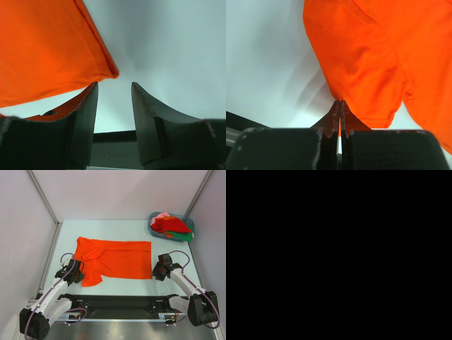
Relative to the camera, the spot at (449, 77) sits at a depth of 0.225 metres.
The depth of the orange t-shirt near (376, 52) is 0.179 metres.
The spot at (355, 89) has a depth from the camera of 0.184 metres.
The camera sees the spot at (259, 69) at a depth of 0.157 metres.
The estimated depth of the spot at (344, 111) from the camera is 0.109 metres.
The scene depth at the spot at (226, 18) is 0.133 metres.
Taking depth into account, the spot at (355, 89) and the orange t-shirt near (376, 52) are 0.054 metres apart.
For the spot at (268, 77) versus the spot at (253, 21), the deeper object is the spot at (268, 77).
